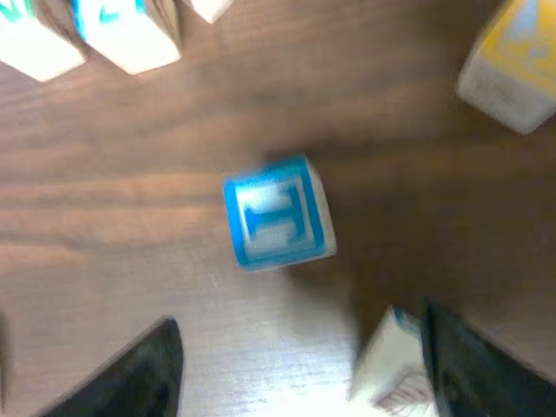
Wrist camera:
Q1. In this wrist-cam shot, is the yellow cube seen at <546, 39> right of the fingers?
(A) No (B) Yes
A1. (B) Yes

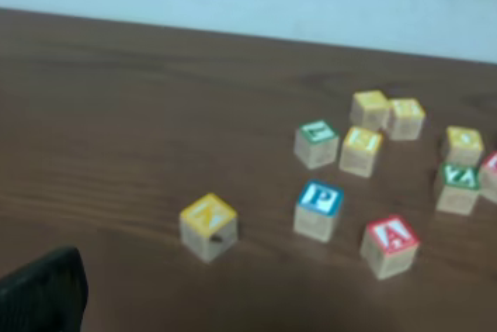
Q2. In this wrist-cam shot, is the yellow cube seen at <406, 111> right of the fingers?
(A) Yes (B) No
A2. (A) Yes

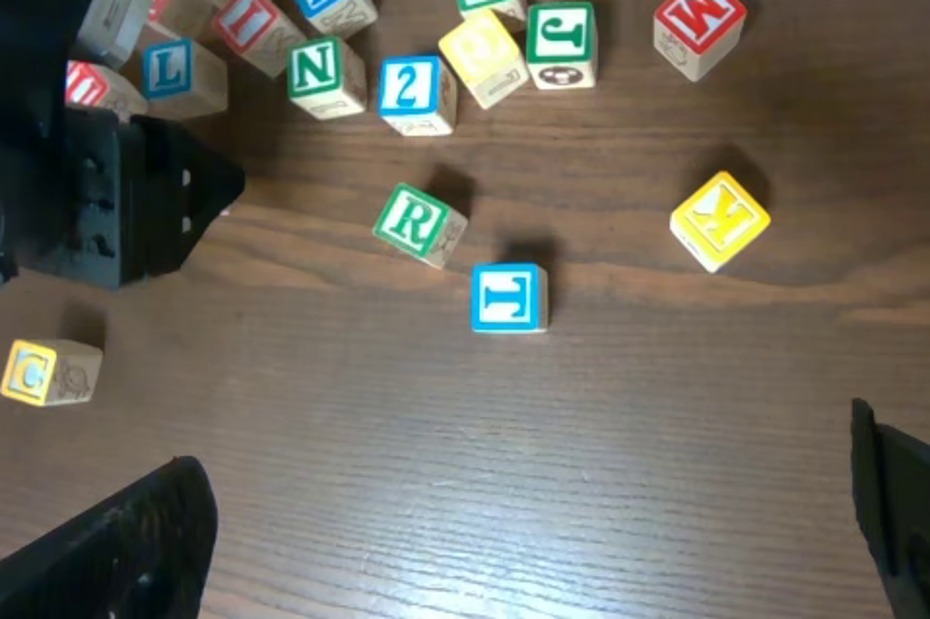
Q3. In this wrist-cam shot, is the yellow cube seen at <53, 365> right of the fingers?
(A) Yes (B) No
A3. (B) No

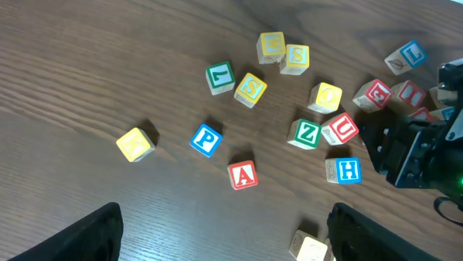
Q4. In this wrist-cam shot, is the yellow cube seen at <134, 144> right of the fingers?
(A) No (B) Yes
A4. (A) No

